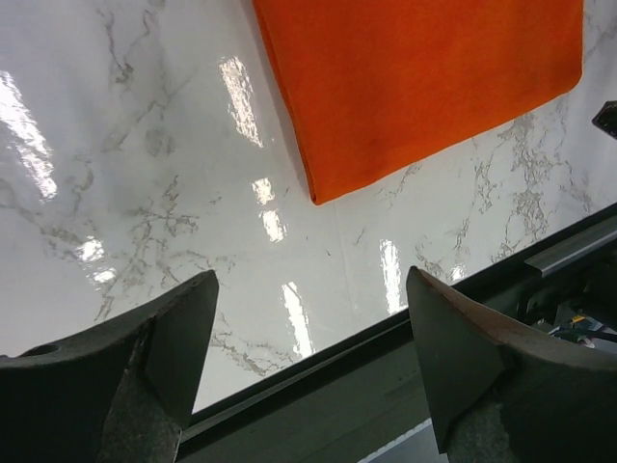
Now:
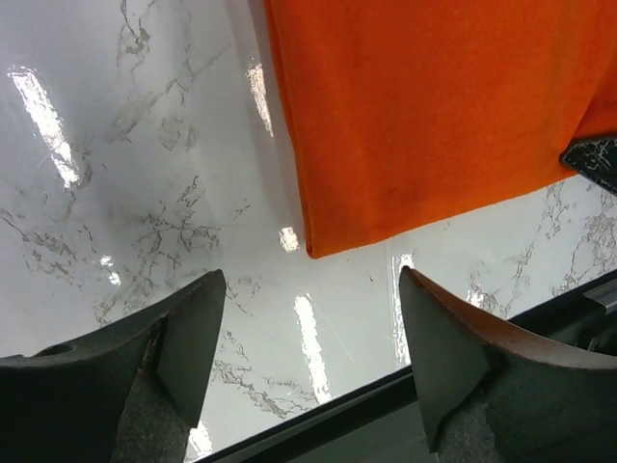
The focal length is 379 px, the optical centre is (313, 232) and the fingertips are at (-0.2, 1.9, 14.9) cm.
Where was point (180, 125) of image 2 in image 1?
[161, 136]
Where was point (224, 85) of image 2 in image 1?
[194, 102]
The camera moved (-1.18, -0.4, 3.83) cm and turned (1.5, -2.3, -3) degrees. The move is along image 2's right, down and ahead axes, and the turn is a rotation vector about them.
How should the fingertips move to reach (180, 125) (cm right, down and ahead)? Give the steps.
Match in image 1: (161, 136)
Lens distortion: small
With the camera's turn undone = (161, 136) rotated by (-1.5, 2.3, 3) degrees = (184, 141)
Disparity in y = 141 - 125 = 16 px
Pixels from centre = 141 - 232 = -91 px
Depth = (focal length * move down - pixels from centre * move ahead) / disparity = (379 * (-0.4) - (-91) * 3.83) / 16 = (-151.6 - (-348.53)) / 16 = 196.93 / 16 = 12.3 cm
Right of the camera = (x - centre x) * depth / focal length = (180 - 313) * 12.3 / 379 = -4.3 cm
Down from the camera = (y - centre y) * depth / focal length = (125 - 232) * 12.3 / 379 = -3.5 cm
From the fingertips = (right, down, depth) - fingertips = (-4.3, -3.5, 12.3) - (-0.2, 1.9, 14.9) = (-4.1, -5.4, -2.6) cm
Is that point where the fingertips would close? no
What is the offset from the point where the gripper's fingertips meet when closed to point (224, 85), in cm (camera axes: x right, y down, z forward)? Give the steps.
Match in image 1: (194, 102)
Lens distortion: small
With the camera's turn undone = (194, 102) rotated by (-1.5, 2.3, 3) degrees = (218, 109)
Disparity in y = 109 - 85 = 24 px
Pixels from centre = 109 - 232 = -123 px
Depth = (focal length * move down - pixels from centre * move ahead) / disparity = (379 * (-0.4) - (-123) * 3.83) / 24 = (-151.6 - (-471.09)) / 24 = 319.49 / 24 = 13.3 cm
Right of the camera = (x - centre x) * depth / focal length = (224 - 313) * 13.3 / 379 = -3.1 cm
Down from the camera = (y - centre y) * depth / focal length = (85 - 232) * 13.3 / 379 = -5.2 cm
From the fingertips = (right, down, depth) - fingertips = (-3.1, -5.2, 13.3) - (-0.2, 1.9, 14.9) = (-2.9, -7.1, -1.6) cm
Is that point where the fingertips would close? no
